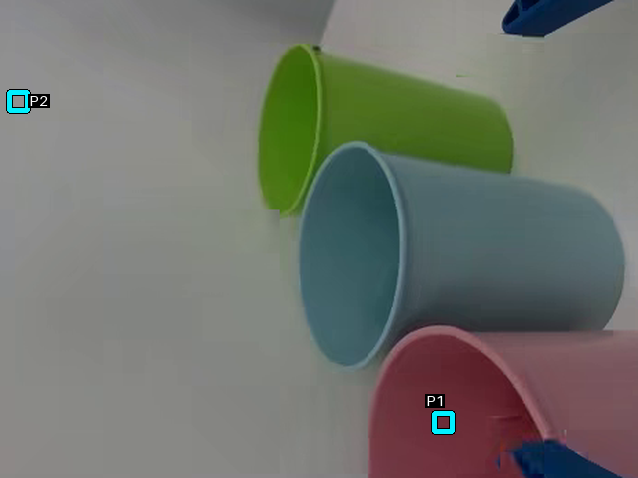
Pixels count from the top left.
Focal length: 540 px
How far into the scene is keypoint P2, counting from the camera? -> 61.1 centimeters
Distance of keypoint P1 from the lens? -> 36.4 centimeters
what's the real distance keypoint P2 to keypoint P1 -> 54.9 centimeters
